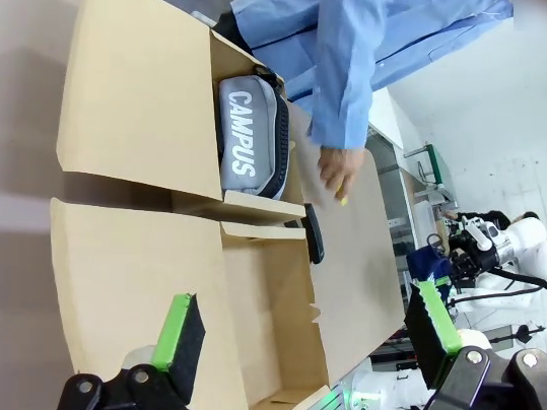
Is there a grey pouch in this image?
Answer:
Yep.
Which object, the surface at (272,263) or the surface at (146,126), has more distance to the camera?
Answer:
The surface at (272,263).
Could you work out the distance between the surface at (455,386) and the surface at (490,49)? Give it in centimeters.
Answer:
Approx. 310 cm.
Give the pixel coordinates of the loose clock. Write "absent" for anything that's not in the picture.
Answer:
absent
